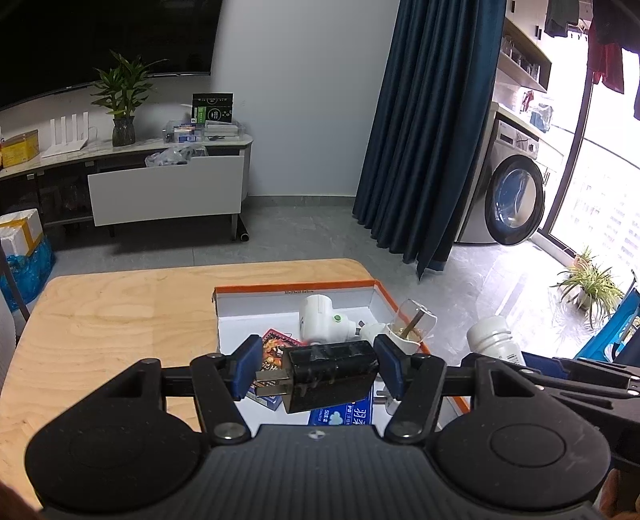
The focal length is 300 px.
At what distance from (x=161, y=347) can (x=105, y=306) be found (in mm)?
128

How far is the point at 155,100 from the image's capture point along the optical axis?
3.546 ft

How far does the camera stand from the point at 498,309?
1.202 meters

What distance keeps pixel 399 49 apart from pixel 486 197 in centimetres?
93.3

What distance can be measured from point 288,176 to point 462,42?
1.137 m

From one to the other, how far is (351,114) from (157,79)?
1.026 metres

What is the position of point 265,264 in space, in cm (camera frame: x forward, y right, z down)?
(50.2, -9.2, -1.5)

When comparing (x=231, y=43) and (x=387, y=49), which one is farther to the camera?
(x=387, y=49)

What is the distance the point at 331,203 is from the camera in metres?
1.771

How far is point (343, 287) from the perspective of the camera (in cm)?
41.0

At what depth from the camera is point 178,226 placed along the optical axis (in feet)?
4.324

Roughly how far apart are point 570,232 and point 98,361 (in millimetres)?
2928

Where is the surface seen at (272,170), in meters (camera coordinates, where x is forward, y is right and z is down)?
(1.539, -0.252, -0.554)

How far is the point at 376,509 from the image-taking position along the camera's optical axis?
0.038 m

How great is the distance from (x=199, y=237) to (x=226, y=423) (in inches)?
52.38

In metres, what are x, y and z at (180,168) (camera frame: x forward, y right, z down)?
(0.933, -0.490, -0.370)

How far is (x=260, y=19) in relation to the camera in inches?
39.64

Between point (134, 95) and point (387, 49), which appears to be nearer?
point (134, 95)

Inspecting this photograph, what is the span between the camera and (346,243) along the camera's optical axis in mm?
1456

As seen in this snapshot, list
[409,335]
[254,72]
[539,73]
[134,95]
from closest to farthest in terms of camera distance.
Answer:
[409,335] < [134,95] < [254,72] < [539,73]

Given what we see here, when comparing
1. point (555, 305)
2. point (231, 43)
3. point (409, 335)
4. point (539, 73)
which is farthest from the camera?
point (539, 73)

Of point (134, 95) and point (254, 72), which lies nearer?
point (134, 95)

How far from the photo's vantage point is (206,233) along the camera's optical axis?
4.323 ft
